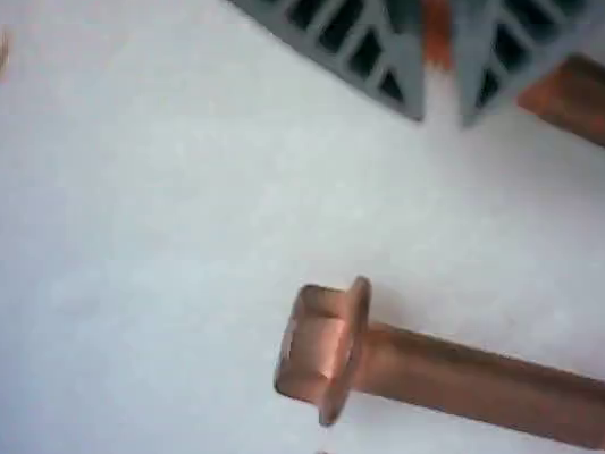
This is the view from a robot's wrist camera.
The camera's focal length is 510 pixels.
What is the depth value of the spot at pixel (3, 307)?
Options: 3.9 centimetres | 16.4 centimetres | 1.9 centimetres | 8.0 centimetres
16.4 centimetres
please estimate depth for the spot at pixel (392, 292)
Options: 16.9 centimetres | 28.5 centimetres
16.9 centimetres
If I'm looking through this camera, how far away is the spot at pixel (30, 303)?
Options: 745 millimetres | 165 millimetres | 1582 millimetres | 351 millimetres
165 millimetres
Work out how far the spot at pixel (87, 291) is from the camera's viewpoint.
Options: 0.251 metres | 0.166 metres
0.166 metres
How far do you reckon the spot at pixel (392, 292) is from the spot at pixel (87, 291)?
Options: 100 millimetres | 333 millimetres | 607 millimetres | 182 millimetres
100 millimetres
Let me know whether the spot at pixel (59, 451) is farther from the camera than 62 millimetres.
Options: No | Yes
Yes
